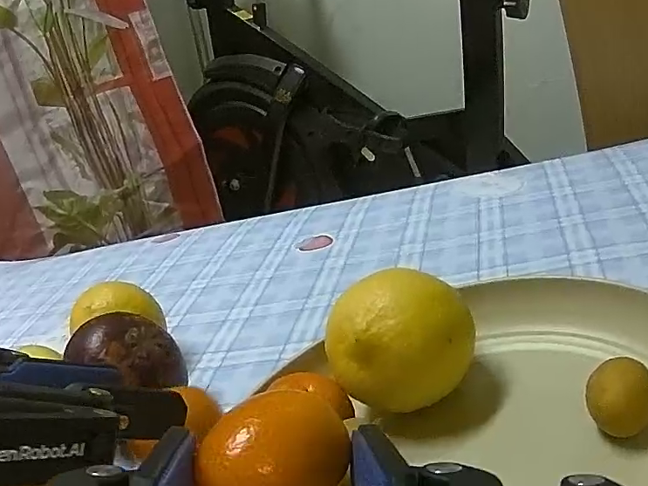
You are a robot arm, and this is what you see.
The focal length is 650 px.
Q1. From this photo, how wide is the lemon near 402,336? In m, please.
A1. Approximately 0.056 m.

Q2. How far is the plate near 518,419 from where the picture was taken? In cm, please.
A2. Approximately 22.6 cm.

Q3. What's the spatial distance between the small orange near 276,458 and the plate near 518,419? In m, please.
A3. Approximately 0.134 m.

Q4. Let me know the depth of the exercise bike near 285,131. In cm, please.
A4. Approximately 127.2 cm.

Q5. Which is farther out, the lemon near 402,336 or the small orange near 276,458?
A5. The lemon.

